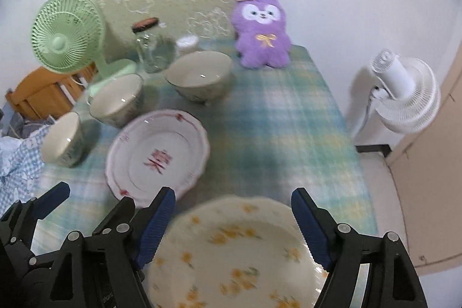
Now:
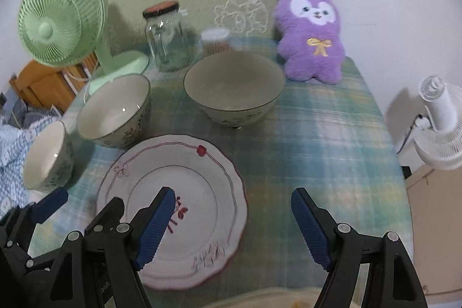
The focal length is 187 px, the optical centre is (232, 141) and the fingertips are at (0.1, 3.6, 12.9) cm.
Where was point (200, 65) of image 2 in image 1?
[177, 63]
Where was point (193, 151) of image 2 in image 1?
[174, 119]
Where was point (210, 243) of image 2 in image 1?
[186, 172]
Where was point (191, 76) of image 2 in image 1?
[171, 71]
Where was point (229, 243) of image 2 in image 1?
[198, 168]
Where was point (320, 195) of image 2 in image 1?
[266, 141]
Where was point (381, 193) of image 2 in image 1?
[323, 139]
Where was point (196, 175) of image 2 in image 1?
[176, 134]
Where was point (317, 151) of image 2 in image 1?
[265, 113]
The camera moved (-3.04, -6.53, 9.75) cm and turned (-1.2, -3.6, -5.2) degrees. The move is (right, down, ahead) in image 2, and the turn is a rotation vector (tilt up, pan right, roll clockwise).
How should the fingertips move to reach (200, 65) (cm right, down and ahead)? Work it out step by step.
Same point in image 1: (177, 63)
Lens distortion: too large to triangulate
Depth: about 24.3 cm
Right of the camera: about -4.6 cm
Down from the camera: about -10.6 cm
From the fingertips = (right, down, depth) - fingertips = (-4.6, -10.6, 24.3) - (0.1, 3.6, 12.9) = (-4.7, -14.2, 11.4) cm
Between the fingers? no
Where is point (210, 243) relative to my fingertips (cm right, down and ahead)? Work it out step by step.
Same point in image 1: (186, 172)
Lens distortion: too large to triangulate
Depth: about 16.7 cm
Right of the camera: about -2.3 cm
Down from the camera: about 10.3 cm
From the fingertips = (right, down, depth) - fingertips = (-2.3, 10.3, 16.7) - (0.1, 3.6, 12.9) = (-2.4, 6.7, 3.8) cm
Between the fingers? no
